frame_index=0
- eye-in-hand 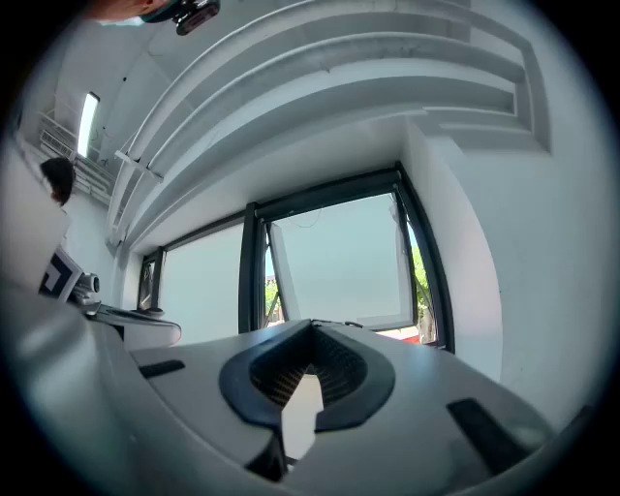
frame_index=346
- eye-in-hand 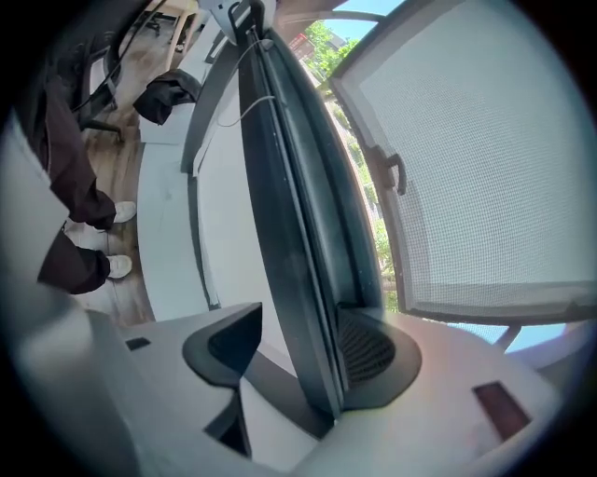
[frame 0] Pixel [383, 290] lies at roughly 29.9 inches from the camera.
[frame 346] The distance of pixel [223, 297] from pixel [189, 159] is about 31.4 inches.
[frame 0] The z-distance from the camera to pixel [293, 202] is 31.0 inches.
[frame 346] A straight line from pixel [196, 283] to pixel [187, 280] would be 2.0 inches long.
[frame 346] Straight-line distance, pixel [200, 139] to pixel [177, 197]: 14.6 inches.
